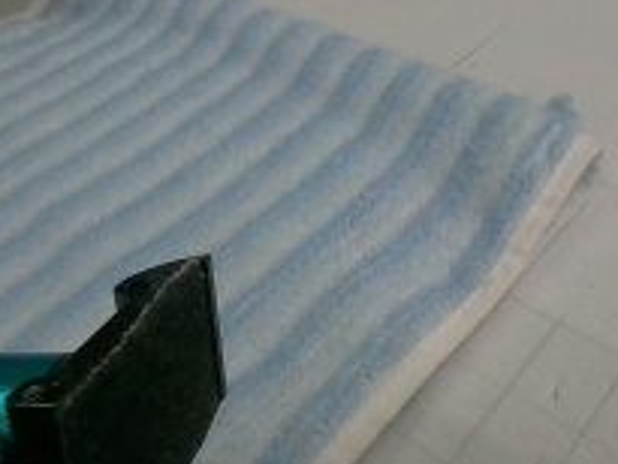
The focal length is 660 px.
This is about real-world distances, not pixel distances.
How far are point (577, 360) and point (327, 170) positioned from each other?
0.102 meters

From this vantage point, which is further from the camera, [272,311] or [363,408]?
[272,311]

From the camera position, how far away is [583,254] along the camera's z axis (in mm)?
171

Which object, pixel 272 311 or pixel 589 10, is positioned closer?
pixel 272 311

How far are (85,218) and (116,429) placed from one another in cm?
15.4

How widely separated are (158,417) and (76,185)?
0.163 meters

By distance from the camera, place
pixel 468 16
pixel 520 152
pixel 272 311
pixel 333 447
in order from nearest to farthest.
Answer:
pixel 333 447 → pixel 272 311 → pixel 520 152 → pixel 468 16

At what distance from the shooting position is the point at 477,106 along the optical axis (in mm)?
215

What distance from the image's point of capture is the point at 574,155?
197 mm

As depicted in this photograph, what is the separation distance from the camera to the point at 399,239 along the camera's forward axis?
188 mm

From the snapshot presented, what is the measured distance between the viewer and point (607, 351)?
0.489 ft

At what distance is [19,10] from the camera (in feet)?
1.121

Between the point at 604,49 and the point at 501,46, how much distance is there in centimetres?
3.9

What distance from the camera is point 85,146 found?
248 mm

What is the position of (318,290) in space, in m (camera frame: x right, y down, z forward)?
(0.003, 0.016, 0.180)

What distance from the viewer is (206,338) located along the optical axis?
3.95 inches

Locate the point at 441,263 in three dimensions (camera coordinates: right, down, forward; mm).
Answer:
(37, 9, 179)

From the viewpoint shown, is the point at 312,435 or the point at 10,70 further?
the point at 10,70

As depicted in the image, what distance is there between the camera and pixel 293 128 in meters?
0.236

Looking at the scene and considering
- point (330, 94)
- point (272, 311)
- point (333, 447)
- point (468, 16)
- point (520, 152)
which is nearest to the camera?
point (333, 447)

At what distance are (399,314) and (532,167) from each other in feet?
0.225

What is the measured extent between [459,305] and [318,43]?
0.437 feet

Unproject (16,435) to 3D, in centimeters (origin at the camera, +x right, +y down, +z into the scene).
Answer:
(-2.8, 2.0, 6.8)
